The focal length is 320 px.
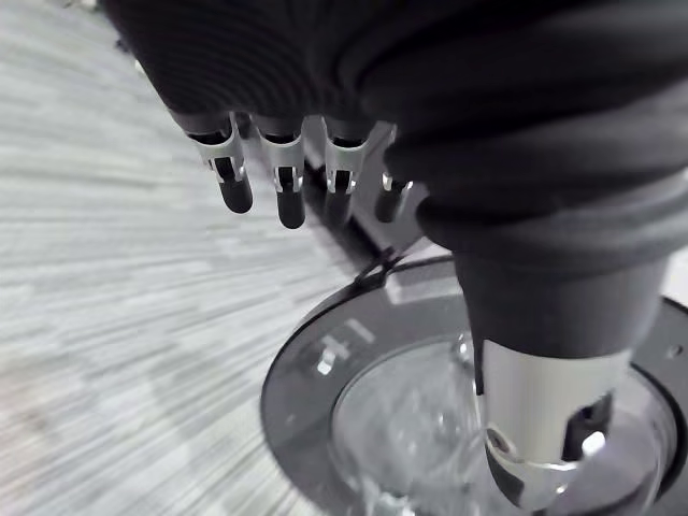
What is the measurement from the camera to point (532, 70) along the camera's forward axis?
4.4cm

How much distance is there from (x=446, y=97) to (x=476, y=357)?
0.063 m

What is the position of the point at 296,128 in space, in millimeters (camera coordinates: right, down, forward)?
(-21, -53, 123)

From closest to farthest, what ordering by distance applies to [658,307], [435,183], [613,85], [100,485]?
[613,85], [435,183], [658,307], [100,485]

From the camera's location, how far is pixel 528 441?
7.5 cm

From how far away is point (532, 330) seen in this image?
64 millimetres

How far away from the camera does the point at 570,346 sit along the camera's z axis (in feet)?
0.205

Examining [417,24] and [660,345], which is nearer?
[417,24]

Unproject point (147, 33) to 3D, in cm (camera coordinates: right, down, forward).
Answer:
(-3.9, -4.4, 6.1)

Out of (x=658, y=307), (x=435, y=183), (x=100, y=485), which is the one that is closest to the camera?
(x=435, y=183)

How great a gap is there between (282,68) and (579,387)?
0.285ft

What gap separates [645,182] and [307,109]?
65 mm

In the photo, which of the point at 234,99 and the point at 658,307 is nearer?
the point at 234,99

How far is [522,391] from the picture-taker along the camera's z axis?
7.0 cm

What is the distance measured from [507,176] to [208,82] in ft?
0.217

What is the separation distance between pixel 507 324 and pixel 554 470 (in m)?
0.043

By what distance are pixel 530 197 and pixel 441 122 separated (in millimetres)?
20

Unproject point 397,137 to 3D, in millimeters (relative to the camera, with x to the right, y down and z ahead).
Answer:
(9, -27, 67)

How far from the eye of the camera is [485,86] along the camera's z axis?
0.048 m

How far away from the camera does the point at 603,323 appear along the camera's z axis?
5.9 centimetres

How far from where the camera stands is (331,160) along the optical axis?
145mm

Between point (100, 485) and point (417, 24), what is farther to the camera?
point (100, 485)

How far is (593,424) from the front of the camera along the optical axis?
7.1 cm
